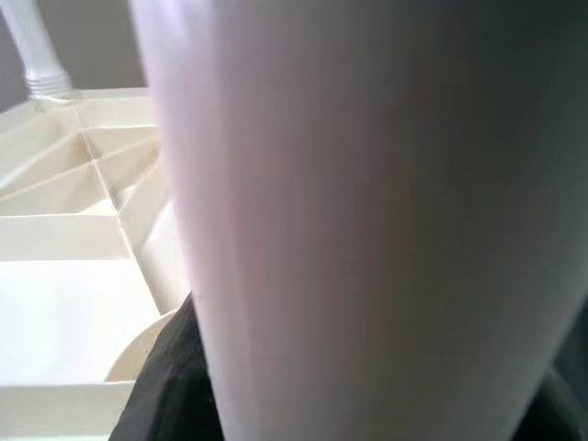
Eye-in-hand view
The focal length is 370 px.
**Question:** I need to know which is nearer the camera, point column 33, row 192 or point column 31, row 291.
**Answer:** Point column 31, row 291.

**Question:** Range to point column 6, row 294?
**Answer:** 19.1 centimeters.

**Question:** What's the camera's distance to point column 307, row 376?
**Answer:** 5.5 centimeters.

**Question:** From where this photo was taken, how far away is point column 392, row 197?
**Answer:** 4.2 centimeters.

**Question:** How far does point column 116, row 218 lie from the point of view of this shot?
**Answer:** 22.4 centimeters.

